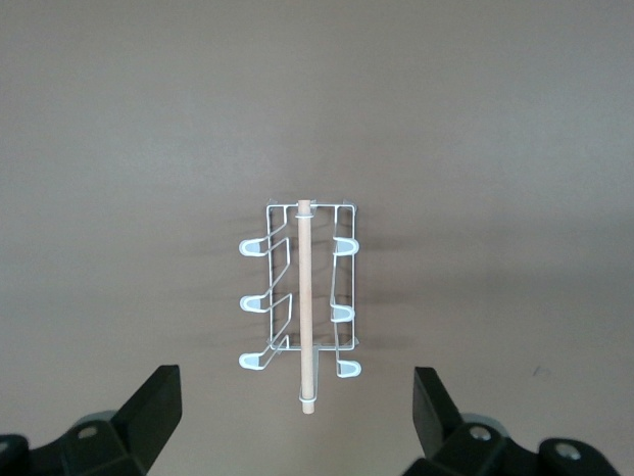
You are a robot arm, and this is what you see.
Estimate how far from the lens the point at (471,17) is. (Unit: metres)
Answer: Maybe 0.564 m.
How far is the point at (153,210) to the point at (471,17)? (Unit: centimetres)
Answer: About 55.1 cm apart.
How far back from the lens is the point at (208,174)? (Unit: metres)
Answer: The depth is 0.605 m.
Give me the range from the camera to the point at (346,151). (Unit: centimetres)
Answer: Looks like 59.3 cm.
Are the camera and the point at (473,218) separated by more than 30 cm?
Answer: Yes
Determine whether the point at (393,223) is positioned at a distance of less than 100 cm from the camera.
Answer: Yes
